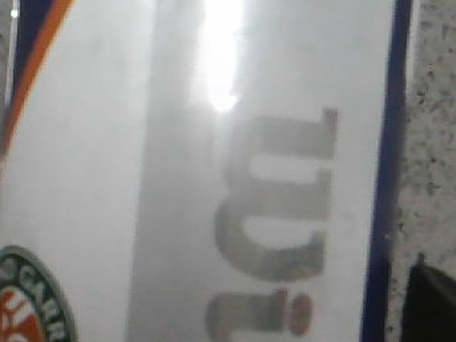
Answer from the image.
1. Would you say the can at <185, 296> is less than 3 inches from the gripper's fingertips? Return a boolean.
True
